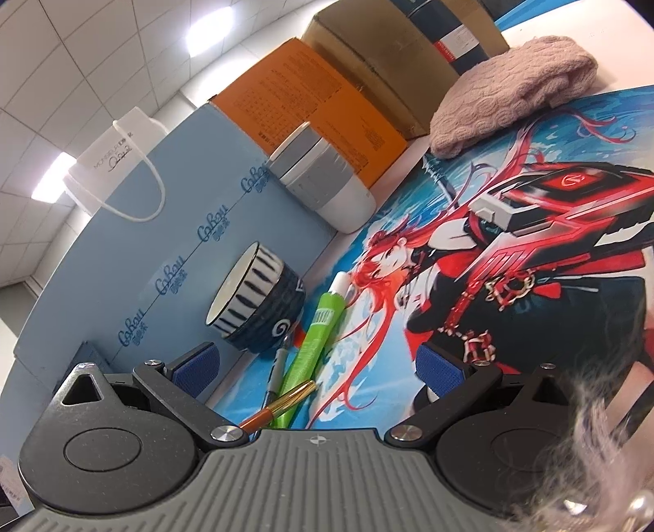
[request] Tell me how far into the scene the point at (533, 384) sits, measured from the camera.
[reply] 6.6 cm
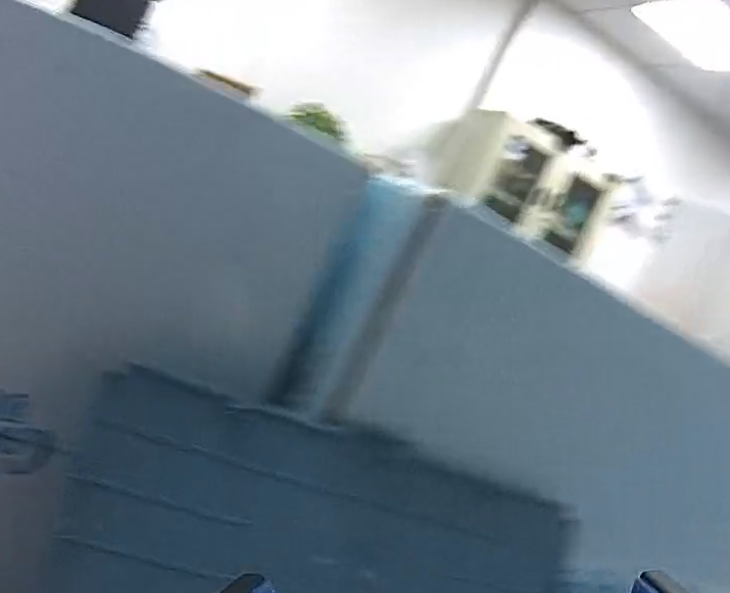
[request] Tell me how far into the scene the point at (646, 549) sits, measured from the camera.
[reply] 35.7 cm
